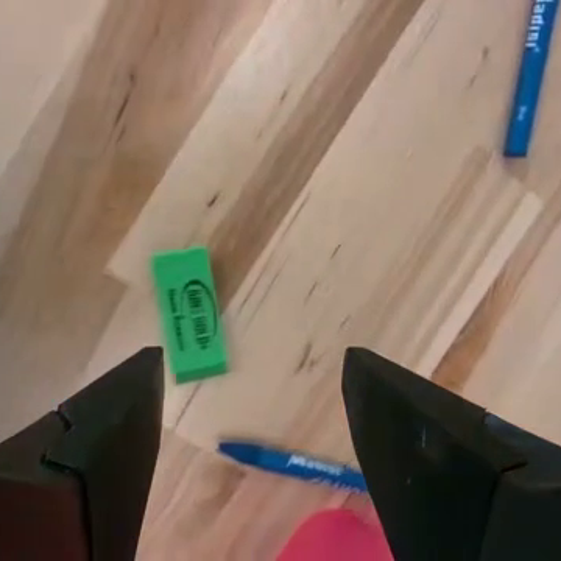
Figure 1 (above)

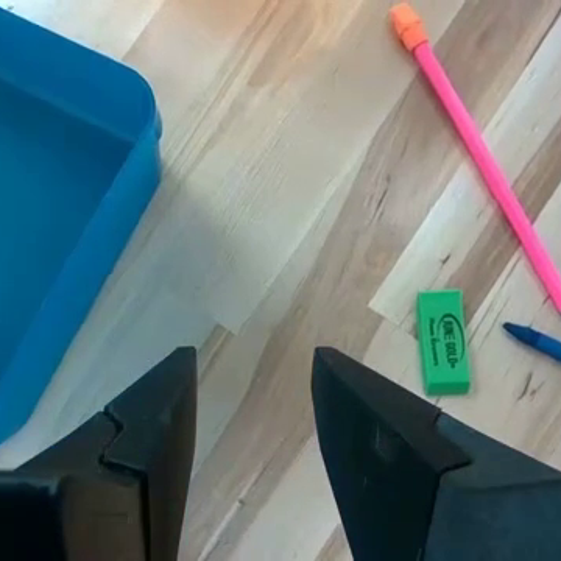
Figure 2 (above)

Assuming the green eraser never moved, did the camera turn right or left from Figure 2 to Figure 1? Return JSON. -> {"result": "right"}
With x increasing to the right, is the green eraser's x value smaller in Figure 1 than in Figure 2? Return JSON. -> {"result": "yes"}
